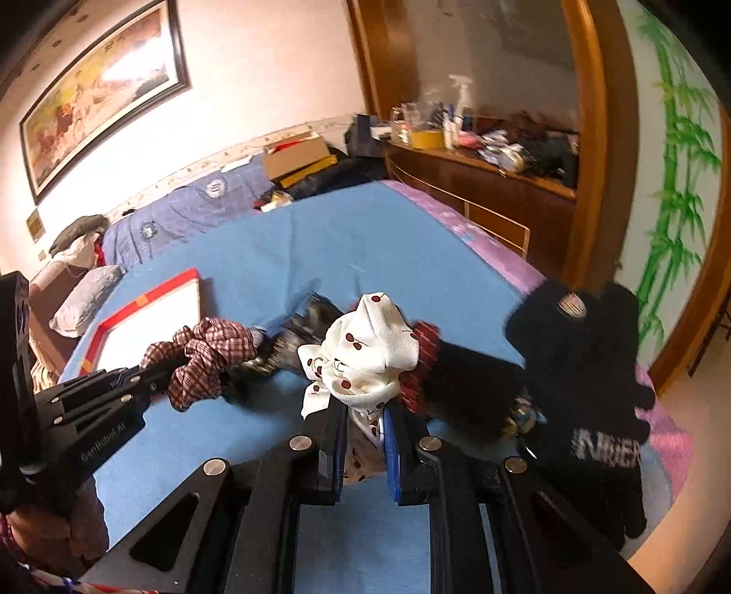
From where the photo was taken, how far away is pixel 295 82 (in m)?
1.304

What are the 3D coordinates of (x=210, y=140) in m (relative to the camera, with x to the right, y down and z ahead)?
(-1.005, -1.179, 1.414)

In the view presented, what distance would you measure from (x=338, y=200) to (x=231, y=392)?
545mm

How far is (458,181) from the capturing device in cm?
63.2

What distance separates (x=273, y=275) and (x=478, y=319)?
309 millimetres

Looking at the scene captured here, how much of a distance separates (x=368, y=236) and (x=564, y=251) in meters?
0.368

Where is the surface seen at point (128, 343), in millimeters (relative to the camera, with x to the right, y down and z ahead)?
(-400, 47, 359)

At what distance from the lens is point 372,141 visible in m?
1.298

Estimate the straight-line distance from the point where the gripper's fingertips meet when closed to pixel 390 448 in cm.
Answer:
4.9

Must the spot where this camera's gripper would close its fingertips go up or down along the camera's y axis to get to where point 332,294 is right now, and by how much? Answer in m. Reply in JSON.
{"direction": "up", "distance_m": 0.065}

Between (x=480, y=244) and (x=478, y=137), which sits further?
(x=478, y=137)

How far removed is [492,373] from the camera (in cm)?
21.7

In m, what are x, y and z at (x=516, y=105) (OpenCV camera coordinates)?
(0.401, -0.543, 0.484)

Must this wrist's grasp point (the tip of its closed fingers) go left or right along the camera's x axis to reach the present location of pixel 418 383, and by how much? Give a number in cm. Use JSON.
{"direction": "right", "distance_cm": 4.3}

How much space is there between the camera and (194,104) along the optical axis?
1210 mm

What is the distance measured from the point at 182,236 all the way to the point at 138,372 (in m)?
1.728

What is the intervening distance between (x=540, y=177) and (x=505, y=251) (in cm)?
19.7

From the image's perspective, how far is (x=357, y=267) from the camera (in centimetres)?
40.0

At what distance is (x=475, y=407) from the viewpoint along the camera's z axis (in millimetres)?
198

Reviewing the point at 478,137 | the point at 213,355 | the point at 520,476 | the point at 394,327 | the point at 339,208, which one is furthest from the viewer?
the point at 478,137

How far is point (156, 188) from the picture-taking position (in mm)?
1471

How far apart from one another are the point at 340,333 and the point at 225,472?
7.3cm

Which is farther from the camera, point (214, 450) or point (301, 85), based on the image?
point (301, 85)

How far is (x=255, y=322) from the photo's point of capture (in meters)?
0.348

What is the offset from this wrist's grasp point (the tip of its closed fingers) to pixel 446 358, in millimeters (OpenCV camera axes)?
(76, 2, 114)

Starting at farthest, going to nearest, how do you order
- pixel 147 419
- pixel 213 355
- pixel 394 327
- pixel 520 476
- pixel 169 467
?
pixel 147 419, pixel 169 467, pixel 213 355, pixel 394 327, pixel 520 476

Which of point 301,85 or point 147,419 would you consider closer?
point 147,419
